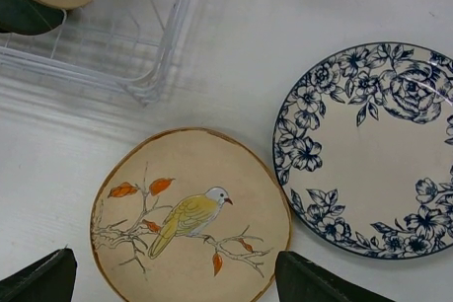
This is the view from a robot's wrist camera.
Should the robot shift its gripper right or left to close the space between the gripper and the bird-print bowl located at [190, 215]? right
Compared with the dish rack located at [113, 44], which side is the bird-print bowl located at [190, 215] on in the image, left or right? right
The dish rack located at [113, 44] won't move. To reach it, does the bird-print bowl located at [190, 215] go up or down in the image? up
